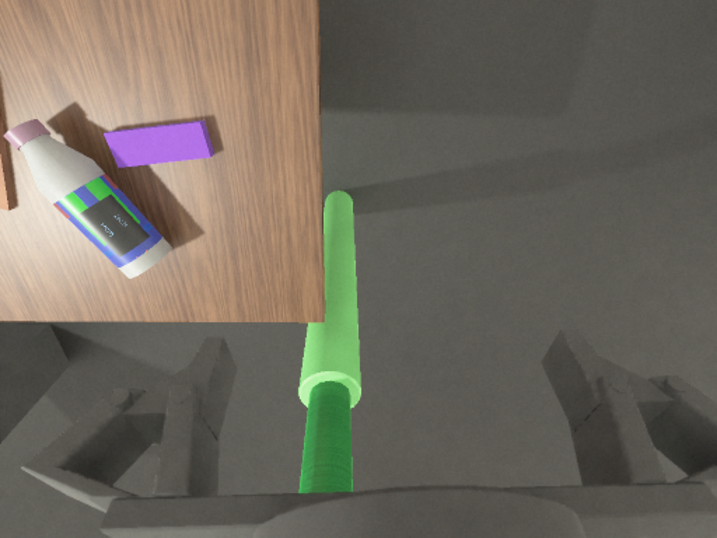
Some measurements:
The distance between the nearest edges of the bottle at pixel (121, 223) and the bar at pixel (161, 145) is 1.4 centimetres.
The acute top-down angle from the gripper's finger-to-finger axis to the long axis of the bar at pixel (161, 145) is 5 degrees.
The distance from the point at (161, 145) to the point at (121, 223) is 8.6 centimetres.
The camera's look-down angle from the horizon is 59 degrees.
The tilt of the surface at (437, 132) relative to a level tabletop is 0 degrees.
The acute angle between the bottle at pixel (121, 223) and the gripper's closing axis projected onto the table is 63 degrees.
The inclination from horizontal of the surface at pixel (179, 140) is 0 degrees.
